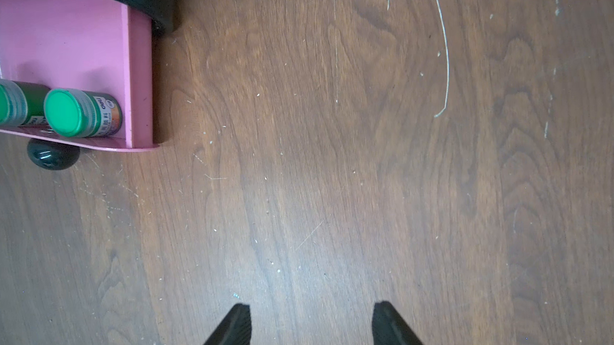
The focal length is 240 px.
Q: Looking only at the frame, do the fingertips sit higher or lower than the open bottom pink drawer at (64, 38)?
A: Lower.
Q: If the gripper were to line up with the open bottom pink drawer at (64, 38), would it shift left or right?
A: Left.
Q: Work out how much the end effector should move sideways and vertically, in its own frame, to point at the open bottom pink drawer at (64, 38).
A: Left: 224 mm, then up: 97 mm.
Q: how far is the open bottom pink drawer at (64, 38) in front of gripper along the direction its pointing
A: 179 mm.
